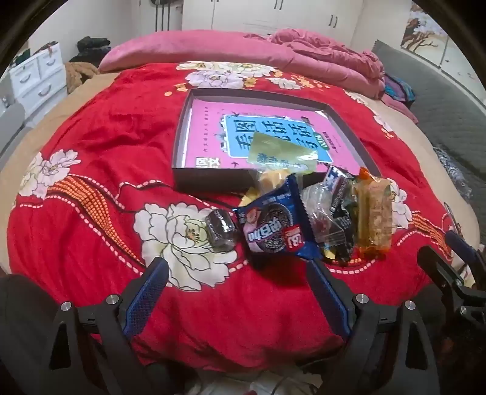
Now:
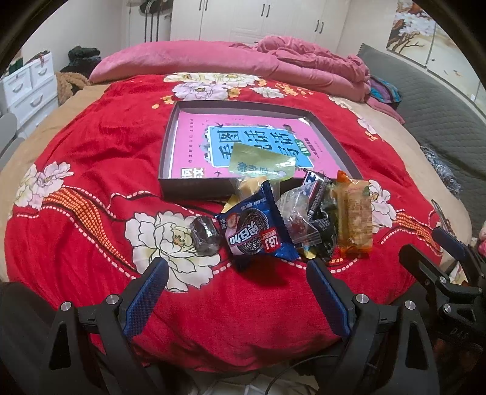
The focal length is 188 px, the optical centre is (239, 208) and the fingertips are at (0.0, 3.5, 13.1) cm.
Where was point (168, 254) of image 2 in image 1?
[181, 249]
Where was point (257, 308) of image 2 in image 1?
[273, 310]
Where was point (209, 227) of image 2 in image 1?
[226, 221]
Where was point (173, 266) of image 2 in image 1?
[186, 262]
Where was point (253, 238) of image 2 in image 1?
[274, 235]
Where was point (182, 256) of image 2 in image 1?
[196, 252]
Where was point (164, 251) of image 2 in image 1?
[177, 246]
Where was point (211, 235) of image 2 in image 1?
[228, 230]
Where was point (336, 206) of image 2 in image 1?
[357, 204]
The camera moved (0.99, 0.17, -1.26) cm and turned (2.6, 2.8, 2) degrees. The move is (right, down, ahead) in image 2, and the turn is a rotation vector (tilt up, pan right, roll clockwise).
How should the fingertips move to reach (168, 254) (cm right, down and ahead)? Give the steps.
In image 1: (181, 249)
Lens distortion: small
Corrected for the turn = (181, 249) rotated by (-2.6, -2.8, -2) degrees = (172, 261)
Shift in y = 261 − 254 = 7 px, too small to triangulate
Depth by eye ≈ 16.8 cm
Right of the camera ≈ -6.8 cm
Down from the camera ≈ 4.4 cm
From the fingertips = (right, down, depth) − fingertips = (-6.8, 4.4, 16.8) − (0.0, 3.5, 13.1) = (-6.8, 0.9, 3.7) cm
Between the fingers? no
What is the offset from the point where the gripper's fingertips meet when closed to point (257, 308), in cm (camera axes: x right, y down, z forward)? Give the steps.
In image 1: (273, 310)
Lens distortion: too large to triangulate
Depth by eye ≈ 15.8 cm
Right of the camera ≈ 1.7 cm
Down from the camera ≈ 9.4 cm
From the fingertips = (right, down, depth) − fingertips = (1.7, 9.4, 15.8) − (0.0, 3.5, 13.1) = (1.7, 5.9, 2.7) cm
Between the fingers? no
